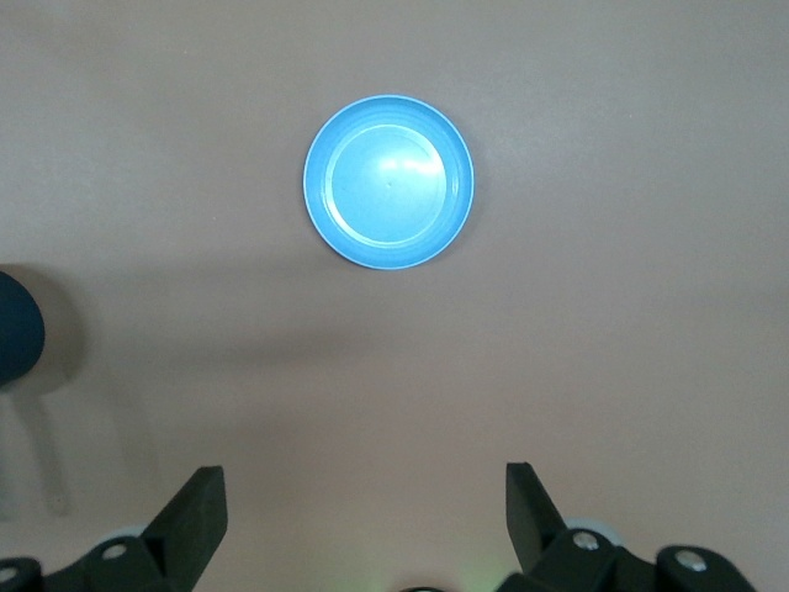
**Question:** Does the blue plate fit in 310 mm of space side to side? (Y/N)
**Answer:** Y

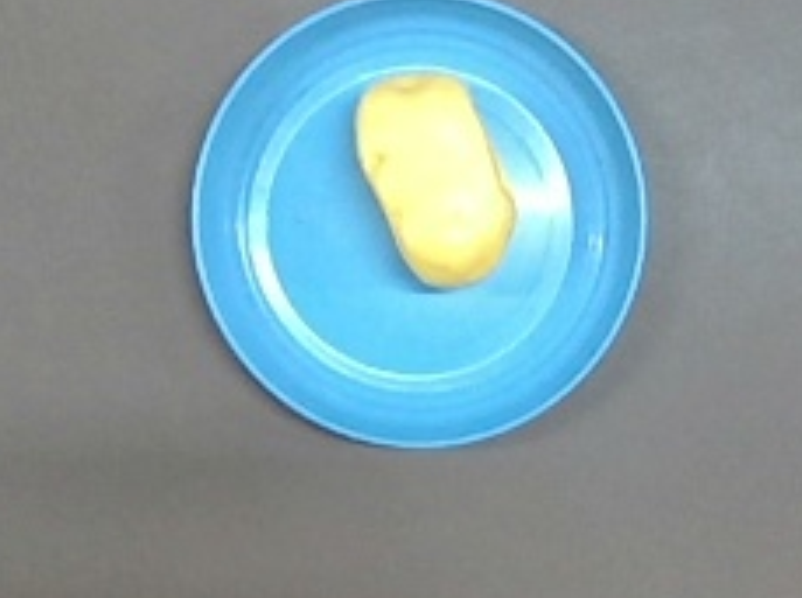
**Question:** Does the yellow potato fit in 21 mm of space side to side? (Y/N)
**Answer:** N

